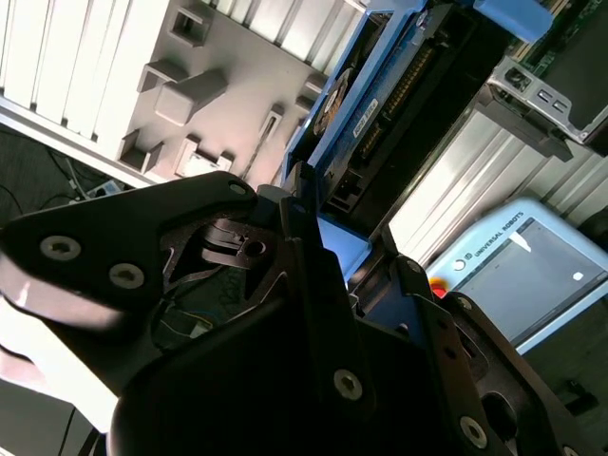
- whether the surface at (432, 235) is farther from the viewer than the surface at (238, 102)
Return a boolean.
= True
- From this vantage point, how far off is the surface at (21, 183) (metres)? Just the number.
= 1.445
- How far is the surface at (484, 132) to the surface at (238, 102) (metres)? Just the number.
= 0.303
- Is the surface at (484, 132) out past 0.2 metres from the camera? Return a boolean.
= True
- How far does the camera sit from the surface at (505, 374) (metres)? Just the number.
= 0.102
